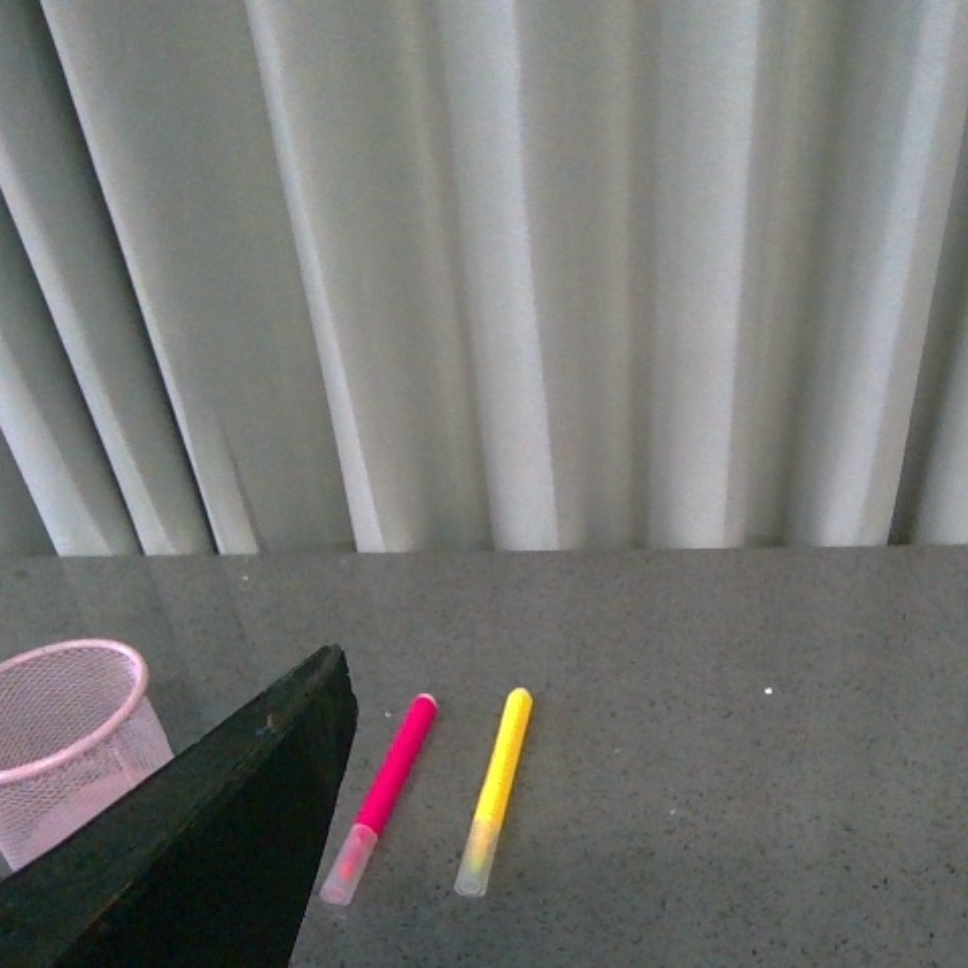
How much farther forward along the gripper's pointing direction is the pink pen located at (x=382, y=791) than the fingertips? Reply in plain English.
Around 217 mm to go.
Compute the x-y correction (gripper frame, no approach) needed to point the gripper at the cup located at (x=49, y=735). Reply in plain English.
It's 292 mm to the left and 241 mm down in the gripper's frame.
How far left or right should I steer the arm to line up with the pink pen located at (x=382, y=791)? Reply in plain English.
I'd say 128 mm to the left.
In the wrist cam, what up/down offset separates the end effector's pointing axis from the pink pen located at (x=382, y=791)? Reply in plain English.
Move 286 mm down.
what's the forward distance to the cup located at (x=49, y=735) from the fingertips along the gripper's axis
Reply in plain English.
Approx. 213 mm.
